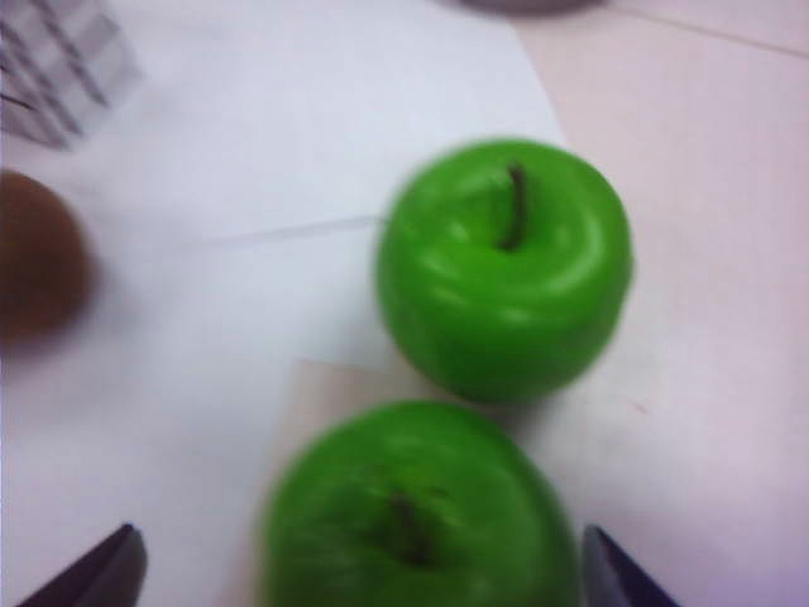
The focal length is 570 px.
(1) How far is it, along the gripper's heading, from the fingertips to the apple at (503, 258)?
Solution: 78 mm
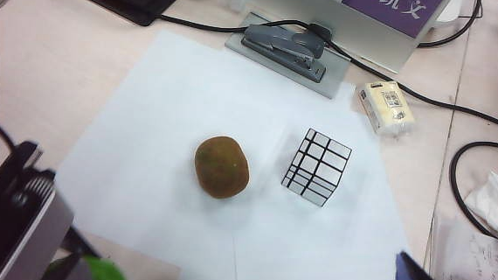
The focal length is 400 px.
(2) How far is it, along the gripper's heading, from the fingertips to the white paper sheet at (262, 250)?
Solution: 231 mm
